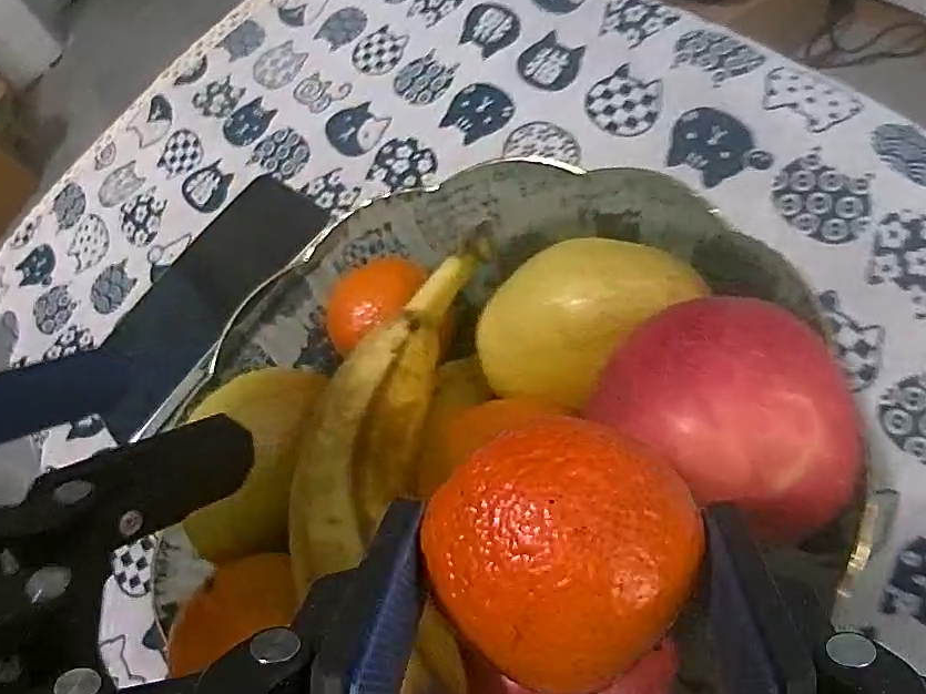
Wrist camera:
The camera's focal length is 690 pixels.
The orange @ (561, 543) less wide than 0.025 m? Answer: No
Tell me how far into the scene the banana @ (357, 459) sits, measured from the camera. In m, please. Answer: From where the picture was taken, the banana @ (357, 459) is about 0.181 m away.
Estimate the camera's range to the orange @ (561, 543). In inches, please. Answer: From the lens, the orange @ (561, 543) is about 3.8 in away.
